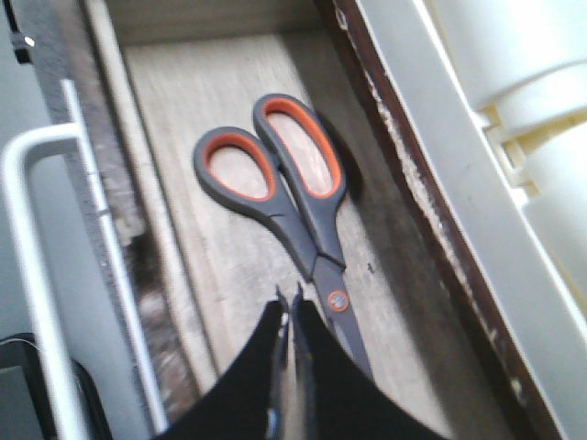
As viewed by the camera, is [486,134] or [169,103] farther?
[169,103]

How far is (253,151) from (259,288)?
0.227 feet

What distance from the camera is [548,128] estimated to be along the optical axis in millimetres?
128

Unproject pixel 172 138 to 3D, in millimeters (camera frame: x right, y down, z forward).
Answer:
(-62, -36, 225)

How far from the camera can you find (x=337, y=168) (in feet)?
0.789

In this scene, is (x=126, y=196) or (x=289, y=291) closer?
(x=126, y=196)

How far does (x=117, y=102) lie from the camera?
0.167 meters

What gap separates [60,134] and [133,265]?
6.2 centimetres

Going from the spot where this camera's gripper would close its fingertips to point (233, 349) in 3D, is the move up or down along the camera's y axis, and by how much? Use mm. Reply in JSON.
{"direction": "down", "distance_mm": 30}

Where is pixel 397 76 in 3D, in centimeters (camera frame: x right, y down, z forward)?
(3.6, -4.8, 16.1)

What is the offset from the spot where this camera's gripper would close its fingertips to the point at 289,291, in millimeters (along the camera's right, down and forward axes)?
(-4, 7, 100)

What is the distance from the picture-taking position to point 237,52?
0.837 feet

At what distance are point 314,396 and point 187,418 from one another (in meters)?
0.020

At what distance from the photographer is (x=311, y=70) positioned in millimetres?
268

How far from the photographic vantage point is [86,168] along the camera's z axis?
163 millimetres

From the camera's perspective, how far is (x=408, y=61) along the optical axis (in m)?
0.154

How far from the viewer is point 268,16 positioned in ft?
0.841

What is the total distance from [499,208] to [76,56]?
0.490ft

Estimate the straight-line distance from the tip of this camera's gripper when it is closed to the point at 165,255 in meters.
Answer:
0.073

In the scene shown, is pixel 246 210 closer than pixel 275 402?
No

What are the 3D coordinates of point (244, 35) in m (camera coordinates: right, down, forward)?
(-0.030, -0.101, 0.261)

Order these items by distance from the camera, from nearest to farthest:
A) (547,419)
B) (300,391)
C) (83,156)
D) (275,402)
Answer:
(275,402) → (300,391) → (547,419) → (83,156)

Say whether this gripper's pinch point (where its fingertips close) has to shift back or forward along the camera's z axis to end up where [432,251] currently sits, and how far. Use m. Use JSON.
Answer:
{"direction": "forward", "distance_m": 0.045}

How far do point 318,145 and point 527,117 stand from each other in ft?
0.426

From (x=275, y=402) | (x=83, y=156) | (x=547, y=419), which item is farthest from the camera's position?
(x=83, y=156)

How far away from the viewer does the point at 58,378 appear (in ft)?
0.490

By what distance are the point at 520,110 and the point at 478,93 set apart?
0.045 ft
